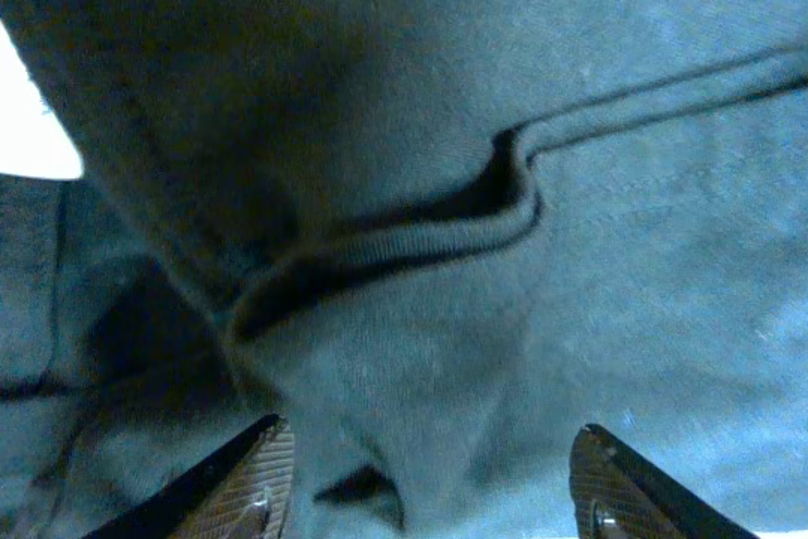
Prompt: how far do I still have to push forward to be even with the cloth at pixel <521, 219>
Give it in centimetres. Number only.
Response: 3.6

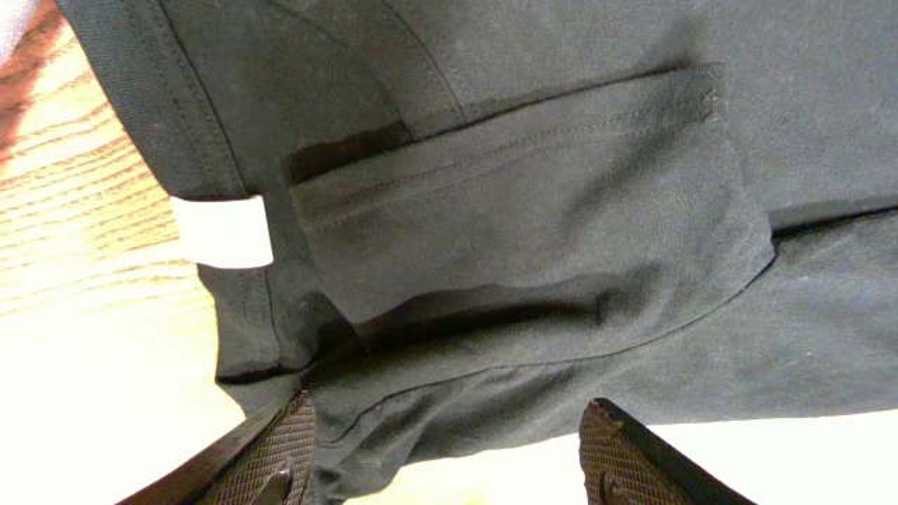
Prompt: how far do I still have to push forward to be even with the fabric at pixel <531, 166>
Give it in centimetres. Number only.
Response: 9.4

